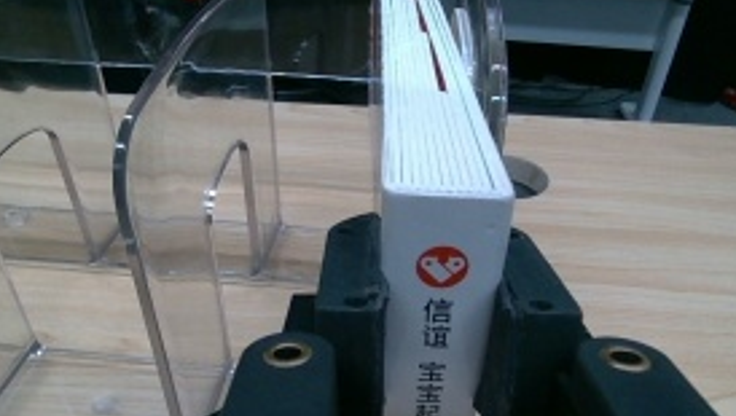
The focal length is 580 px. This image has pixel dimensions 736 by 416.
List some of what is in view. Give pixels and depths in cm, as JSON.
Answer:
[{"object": "white book", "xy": [441, 178], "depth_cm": 7.9}]

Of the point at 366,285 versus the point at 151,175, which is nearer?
the point at 366,285

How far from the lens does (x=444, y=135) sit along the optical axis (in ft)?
0.297

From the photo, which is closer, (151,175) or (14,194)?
(151,175)

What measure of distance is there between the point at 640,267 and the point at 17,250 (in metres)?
0.307

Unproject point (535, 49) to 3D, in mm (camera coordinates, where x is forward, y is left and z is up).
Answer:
(1990, -564, 530)

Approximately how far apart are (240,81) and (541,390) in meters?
0.170

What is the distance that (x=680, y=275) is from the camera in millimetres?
281

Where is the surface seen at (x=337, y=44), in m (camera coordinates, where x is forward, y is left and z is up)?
(0.245, 0.013, 0.067)

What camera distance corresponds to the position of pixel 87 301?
0.851 feet

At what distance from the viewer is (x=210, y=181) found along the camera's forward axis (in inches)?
7.42

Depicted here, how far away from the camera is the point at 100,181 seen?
270 mm

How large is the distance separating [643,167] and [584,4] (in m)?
1.520

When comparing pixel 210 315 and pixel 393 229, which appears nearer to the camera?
pixel 393 229

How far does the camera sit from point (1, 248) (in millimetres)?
287

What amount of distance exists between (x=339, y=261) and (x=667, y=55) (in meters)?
1.873

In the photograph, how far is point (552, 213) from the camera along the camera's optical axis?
0.322 meters

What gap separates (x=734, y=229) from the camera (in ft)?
1.026
